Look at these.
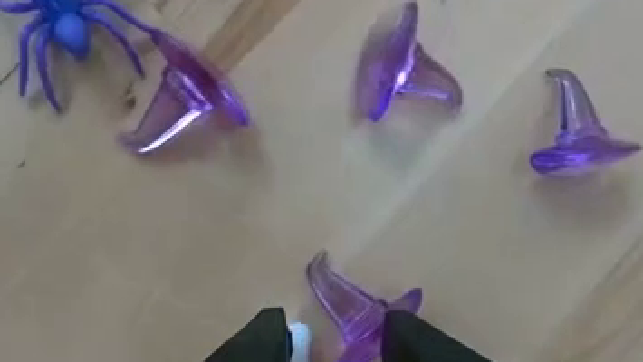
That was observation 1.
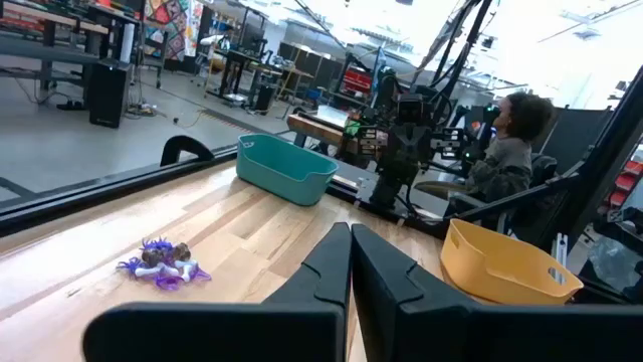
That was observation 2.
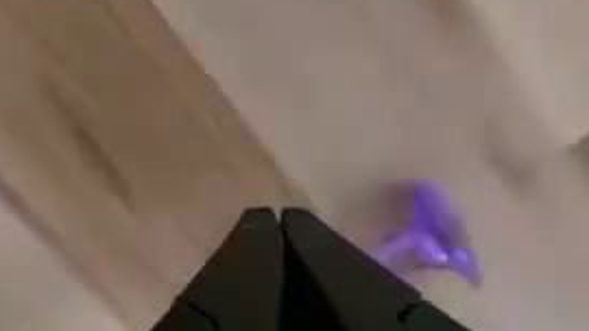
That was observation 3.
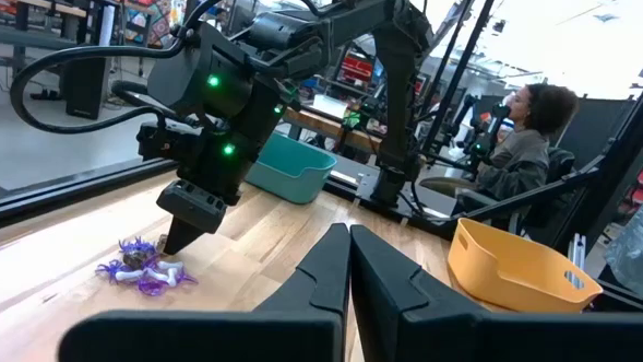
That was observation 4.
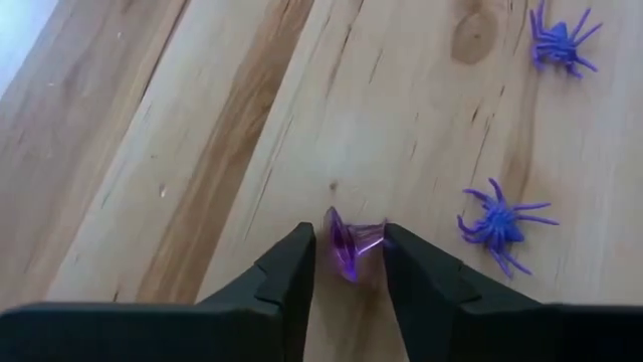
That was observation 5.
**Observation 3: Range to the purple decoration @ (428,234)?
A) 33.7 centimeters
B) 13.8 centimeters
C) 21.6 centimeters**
B

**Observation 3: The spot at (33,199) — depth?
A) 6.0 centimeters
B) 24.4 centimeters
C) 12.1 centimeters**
C

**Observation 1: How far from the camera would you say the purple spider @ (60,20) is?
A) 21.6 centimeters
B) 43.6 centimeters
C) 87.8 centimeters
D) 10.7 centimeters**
D

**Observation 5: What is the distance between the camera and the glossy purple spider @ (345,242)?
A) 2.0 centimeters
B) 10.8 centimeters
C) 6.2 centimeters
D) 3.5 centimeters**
B

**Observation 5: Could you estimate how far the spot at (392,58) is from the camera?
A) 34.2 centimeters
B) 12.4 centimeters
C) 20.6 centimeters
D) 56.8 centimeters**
B

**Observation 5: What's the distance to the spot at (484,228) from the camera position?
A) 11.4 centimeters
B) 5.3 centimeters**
A

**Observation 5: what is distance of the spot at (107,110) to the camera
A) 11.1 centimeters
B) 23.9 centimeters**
A

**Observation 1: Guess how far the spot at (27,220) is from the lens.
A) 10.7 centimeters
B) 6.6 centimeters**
A

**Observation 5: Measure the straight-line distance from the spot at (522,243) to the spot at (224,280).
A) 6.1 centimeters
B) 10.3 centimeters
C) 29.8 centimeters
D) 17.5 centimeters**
B

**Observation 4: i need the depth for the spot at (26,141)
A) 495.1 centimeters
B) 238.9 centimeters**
B

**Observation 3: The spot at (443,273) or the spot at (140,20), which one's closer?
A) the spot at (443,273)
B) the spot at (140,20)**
B

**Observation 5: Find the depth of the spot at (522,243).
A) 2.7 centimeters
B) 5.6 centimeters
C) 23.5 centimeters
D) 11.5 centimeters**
D

